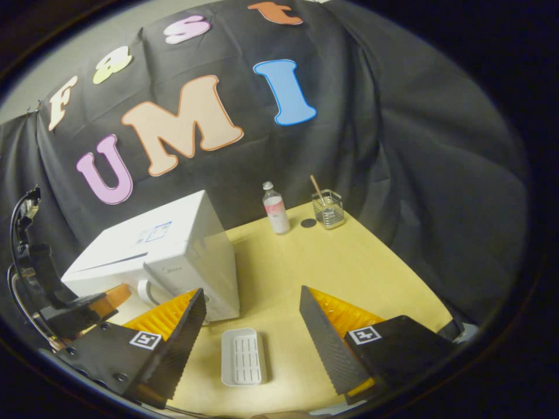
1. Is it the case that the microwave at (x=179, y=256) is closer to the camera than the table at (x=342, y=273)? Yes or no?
yes
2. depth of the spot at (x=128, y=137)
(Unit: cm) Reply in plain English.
From the lens, the spot at (x=128, y=137) is about 44 centimeters away.
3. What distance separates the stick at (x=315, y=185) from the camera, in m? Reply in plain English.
From the lens, the stick at (x=315, y=185) is about 0.60 meters away.
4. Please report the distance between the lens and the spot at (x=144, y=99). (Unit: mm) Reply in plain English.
The spot at (x=144, y=99) has a depth from the camera of 393 millimeters.
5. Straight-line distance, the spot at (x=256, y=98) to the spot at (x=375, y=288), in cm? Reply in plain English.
Measured in 3D, the distance from the spot at (x=256, y=98) to the spot at (x=375, y=288) is 68 centimeters.
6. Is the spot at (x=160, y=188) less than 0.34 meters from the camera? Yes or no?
no
